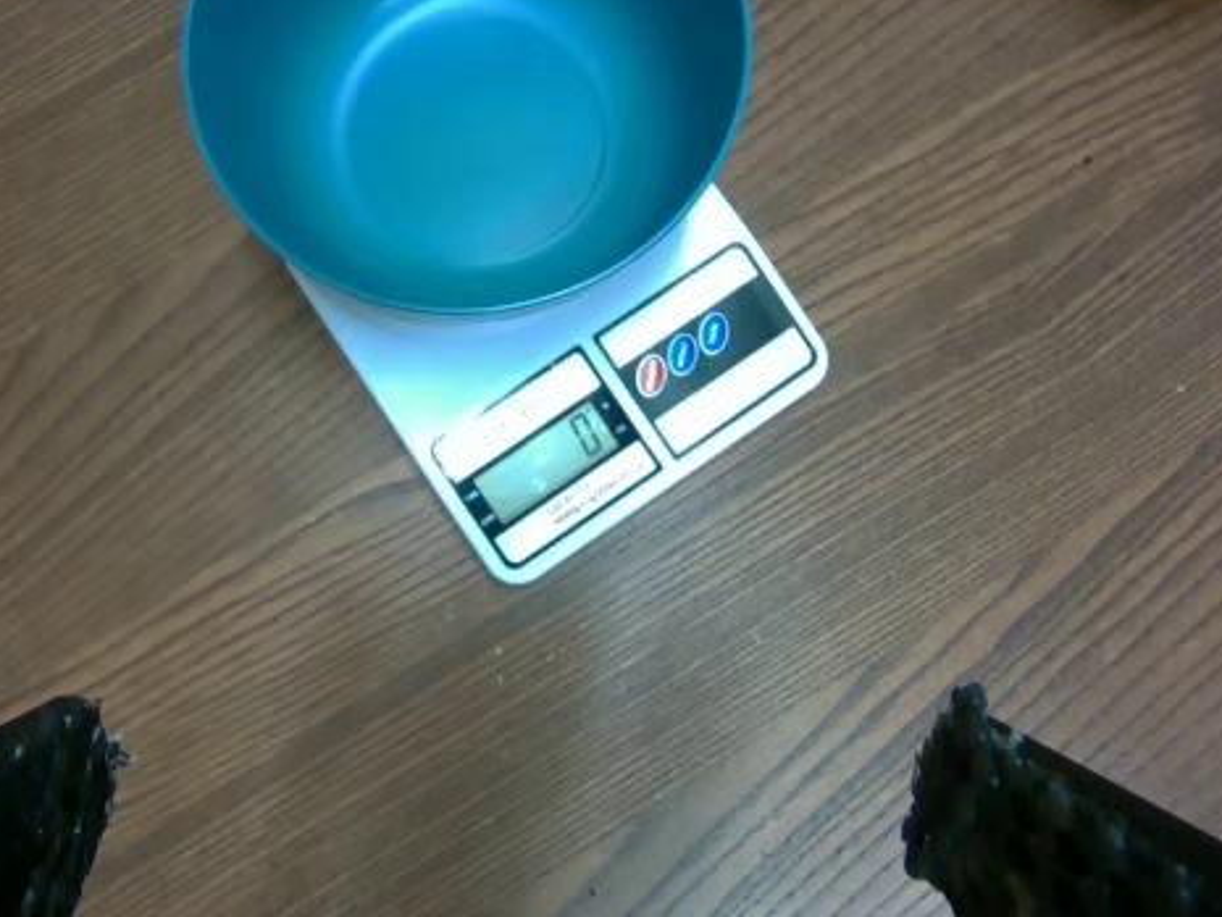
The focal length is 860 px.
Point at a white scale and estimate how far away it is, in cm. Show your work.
Location: (568, 403)
Edge pixels: (401, 434), (735, 215)
Span in pixels = sqrt((735 - 401)**2 + (434 - 215)**2) = 399 px
Physical span ~ 15.0 cm
Distance = focal length * physical span / span in pixels = 860 * 15.0 / 399 = 32.3 cm
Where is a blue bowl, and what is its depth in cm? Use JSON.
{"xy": [469, 124], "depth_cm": 31.4}
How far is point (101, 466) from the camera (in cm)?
33.5
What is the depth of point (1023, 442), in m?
0.333
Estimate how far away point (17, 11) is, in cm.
36.4
